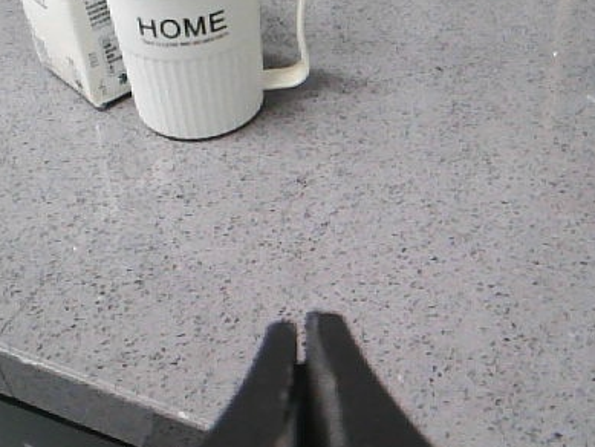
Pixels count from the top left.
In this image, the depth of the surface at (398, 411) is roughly 8.6 centimeters.
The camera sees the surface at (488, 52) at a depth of 47.3 centimeters.
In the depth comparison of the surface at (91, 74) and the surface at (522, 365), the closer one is the surface at (522, 365).
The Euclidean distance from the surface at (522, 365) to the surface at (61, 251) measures 21.6 centimeters.
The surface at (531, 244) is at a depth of 35.2 centimeters.
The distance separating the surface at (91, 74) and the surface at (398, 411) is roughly 38.5 centimeters.
